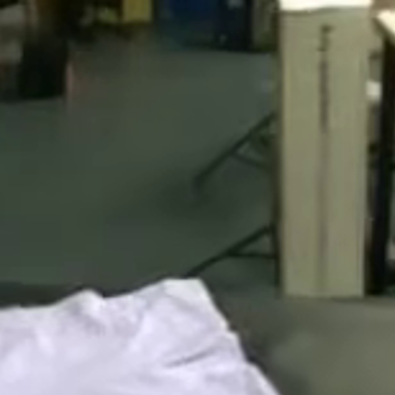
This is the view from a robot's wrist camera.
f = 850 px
Depth comparison of the point at (226, 201) and the point at (173, 157): the farther is the point at (173, 157).
The camera is separated from the point at (370, 342) by 0.46 m.
The distance between the lens and the point at (165, 231) is 2.95 m.
Along the camera's viewing axis, the point at (168, 1) is 7.47 m out.
The z-distance from the camera to the point at (226, 129) is 4.28 m.
The 3D distance between the point at (165, 231) and the point at (168, 1) comes to 4.86 m.
The distance separating the point at (370, 342) and the point at (242, 93) is roughly 4.62 m.
The picture puts the point at (242, 93) at a depth of 5.04 m.
